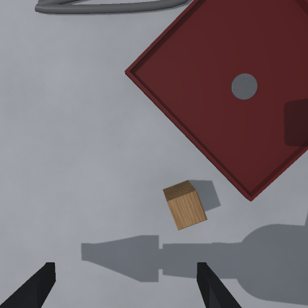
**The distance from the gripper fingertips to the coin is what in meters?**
Approx. 0.172 metres

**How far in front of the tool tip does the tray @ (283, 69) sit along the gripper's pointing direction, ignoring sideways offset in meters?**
Approx. 0.030 metres

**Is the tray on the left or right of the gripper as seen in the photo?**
Right

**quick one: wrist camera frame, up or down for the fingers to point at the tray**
Up

